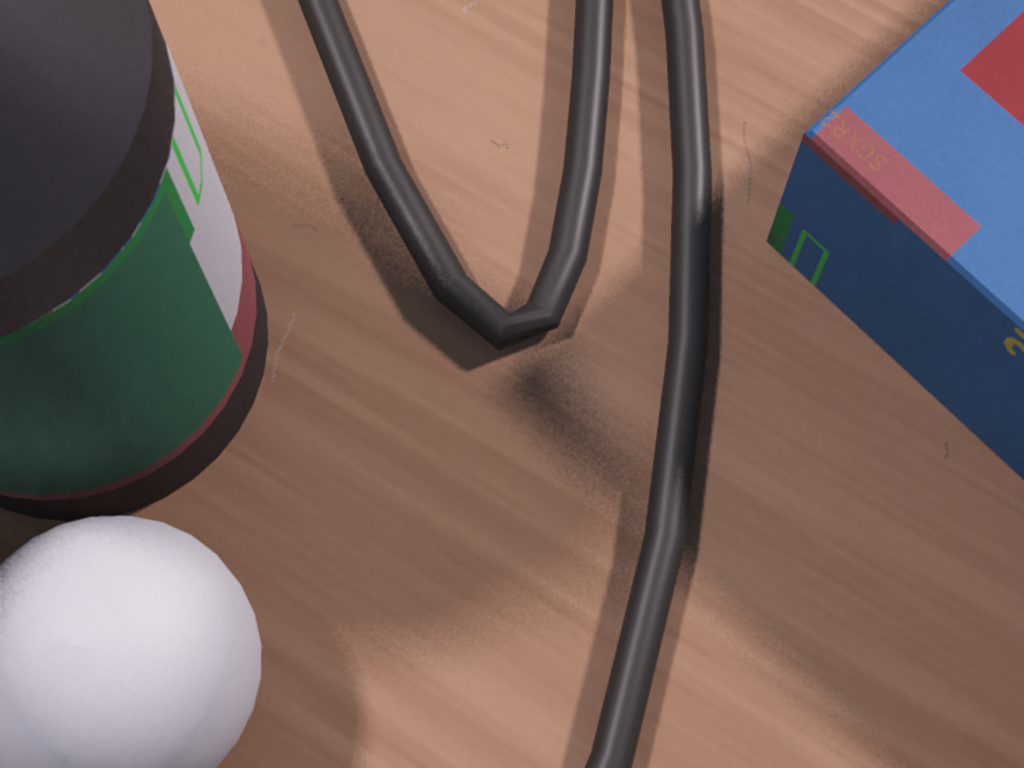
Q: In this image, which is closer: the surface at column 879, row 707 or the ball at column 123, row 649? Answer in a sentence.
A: That would be the ball at column 123, row 649.
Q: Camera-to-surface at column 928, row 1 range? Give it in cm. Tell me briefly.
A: Depth: 32.4 centimetres.
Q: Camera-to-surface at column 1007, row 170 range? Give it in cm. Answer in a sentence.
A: I'd estimate 26.5 centimetres.
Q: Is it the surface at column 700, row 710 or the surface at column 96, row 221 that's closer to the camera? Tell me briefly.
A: Closer: the surface at column 96, row 221
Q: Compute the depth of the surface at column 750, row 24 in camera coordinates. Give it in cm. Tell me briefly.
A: Roughly 32.2 centimetres from the viewpoint.
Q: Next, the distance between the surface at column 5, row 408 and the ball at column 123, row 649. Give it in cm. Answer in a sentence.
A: I get 3.7 centimetres.
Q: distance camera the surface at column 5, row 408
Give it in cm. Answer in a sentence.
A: That's 23.5 centimetres.
